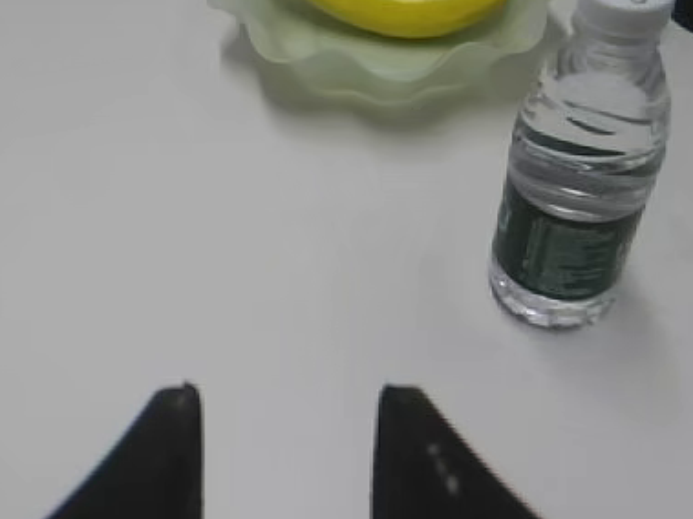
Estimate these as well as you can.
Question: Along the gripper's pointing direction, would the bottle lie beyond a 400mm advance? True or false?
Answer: false

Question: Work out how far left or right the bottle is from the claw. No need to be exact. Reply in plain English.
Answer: It comes to 117mm to the right.

